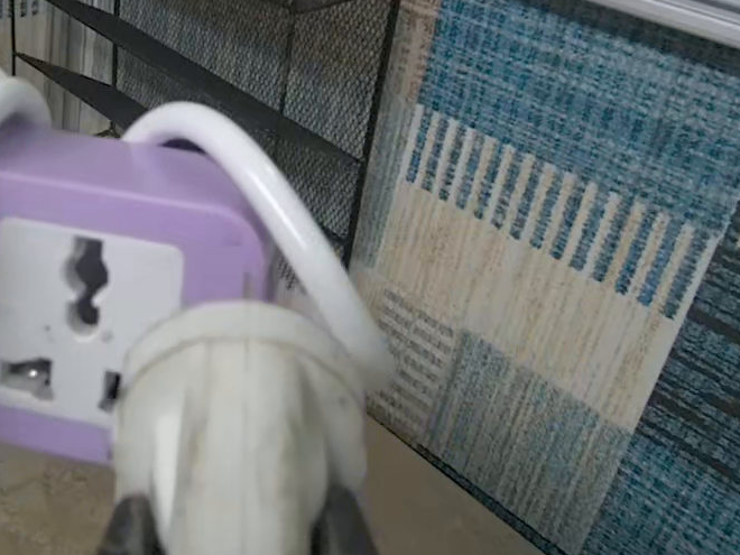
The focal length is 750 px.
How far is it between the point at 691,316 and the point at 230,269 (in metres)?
0.458

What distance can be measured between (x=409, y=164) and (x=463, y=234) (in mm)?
65

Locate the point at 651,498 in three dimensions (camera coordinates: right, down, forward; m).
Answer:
(0.180, 0.130, 0.589)

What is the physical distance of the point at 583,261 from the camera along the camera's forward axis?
56.2cm

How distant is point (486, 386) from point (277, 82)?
285mm

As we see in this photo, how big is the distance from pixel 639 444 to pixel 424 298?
0.563 feet

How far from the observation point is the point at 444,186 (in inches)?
23.73

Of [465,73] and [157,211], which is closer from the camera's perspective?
[157,211]

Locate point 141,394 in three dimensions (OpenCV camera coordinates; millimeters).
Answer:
(-30, 14, 99)

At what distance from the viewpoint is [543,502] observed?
0.639 m

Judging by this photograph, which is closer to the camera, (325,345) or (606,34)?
(325,345)

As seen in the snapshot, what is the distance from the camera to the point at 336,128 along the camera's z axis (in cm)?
62.8

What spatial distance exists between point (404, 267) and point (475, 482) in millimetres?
166

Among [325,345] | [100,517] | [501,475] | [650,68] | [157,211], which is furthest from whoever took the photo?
[501,475]

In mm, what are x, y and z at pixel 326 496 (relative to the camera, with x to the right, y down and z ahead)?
(-6, 24, 100)

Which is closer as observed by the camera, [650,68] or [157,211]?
[157,211]

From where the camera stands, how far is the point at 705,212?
1.668 feet

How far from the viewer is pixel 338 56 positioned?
0.605m

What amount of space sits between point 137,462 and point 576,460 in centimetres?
55.0

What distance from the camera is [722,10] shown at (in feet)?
1.411

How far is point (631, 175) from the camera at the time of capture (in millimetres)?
524

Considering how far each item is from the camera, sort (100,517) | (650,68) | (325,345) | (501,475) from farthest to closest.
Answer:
(501,475)
(100,517)
(650,68)
(325,345)

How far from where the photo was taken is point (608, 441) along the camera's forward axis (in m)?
0.595
